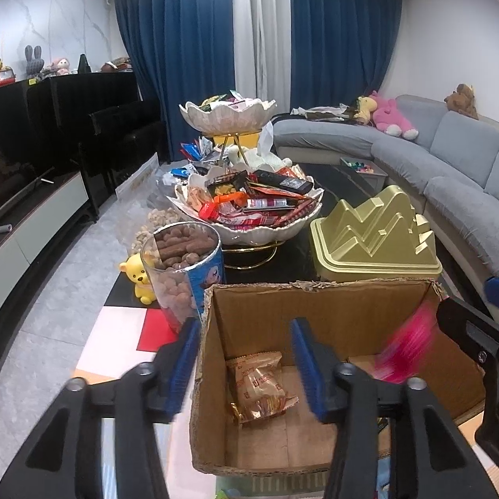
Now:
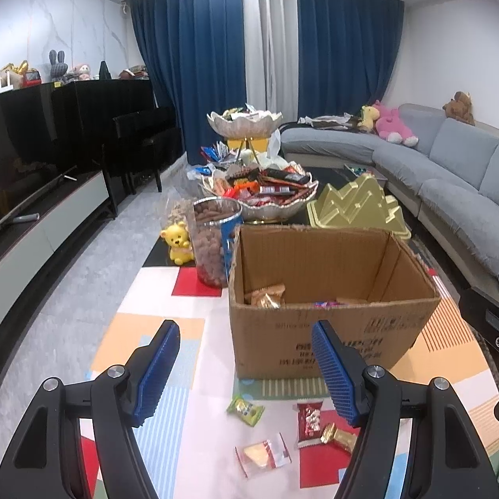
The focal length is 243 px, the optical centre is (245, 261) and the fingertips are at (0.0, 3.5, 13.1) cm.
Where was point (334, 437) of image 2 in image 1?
out of view
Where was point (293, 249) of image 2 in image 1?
[294, 311]
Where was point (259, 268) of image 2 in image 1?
[246, 334]
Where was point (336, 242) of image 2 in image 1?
[359, 300]
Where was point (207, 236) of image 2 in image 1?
[174, 278]
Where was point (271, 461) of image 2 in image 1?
out of view
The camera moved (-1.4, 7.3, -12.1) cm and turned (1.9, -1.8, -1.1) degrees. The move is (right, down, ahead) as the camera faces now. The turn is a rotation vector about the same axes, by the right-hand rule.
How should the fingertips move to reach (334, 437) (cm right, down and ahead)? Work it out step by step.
In image 1: out of view, so can't triangulate
Depth ~ 21.5 cm
Right of the camera ~ 10.4 cm
Down from the camera ~ 20.6 cm
Offset = (right, down, depth) - fingertips = (10.4, 20.6, 21.5) - (0.0, 3.5, 13.1) = (10.4, 17.1, 8.4) cm
Between the fingers? no
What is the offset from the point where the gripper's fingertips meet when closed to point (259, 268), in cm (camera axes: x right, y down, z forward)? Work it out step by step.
In image 1: (246, 334)
Lens distortion: small
Without the rotation = (246, 334) rotated by (-1.9, 1.8, 1.1) degrees = (252, 343)
Parallax in y = 343 - 268 = 75 px
Pixels from centre = 343 - 261 = 82 px
Depth = (focal length * move down - pixels from centre * move ahead) / parallax = (243 * 7.3 - 82 * (-12.1)) / 75 = (1773.9 - (-992.2)) / 75 = 2766.1 / 75 = 36.9 cm
Right of the camera = (x - centre x) * depth / focal length = (259 - 245) * 36.9 / 243 = 2.1 cm
Down from the camera = (y - centre y) * depth / focal length = (268 - 261) * 36.9 / 243 = 1.1 cm
Offset = (right, down, depth) - fingertips = (2.1, 1.1, 36.9) - (0.0, 3.5, 13.1) = (2.1, -2.4, 23.8) cm
Between the fingers? no
